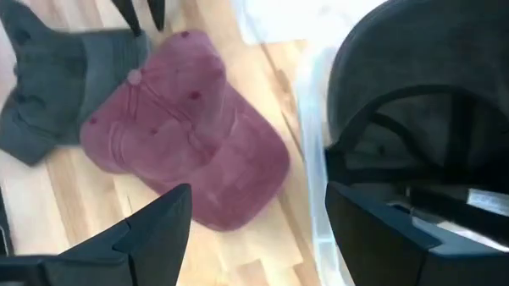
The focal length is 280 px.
What left-right shift would put the TCP in line with the red hat at (190, 139)? Use centimetres. Round it. Answer: Left 6 cm.
How deep is the red hat at (190, 139) relative to the fingertips, in the gripper's pointing direction? Use centimetres. Round it. Answer: About 19 cm.
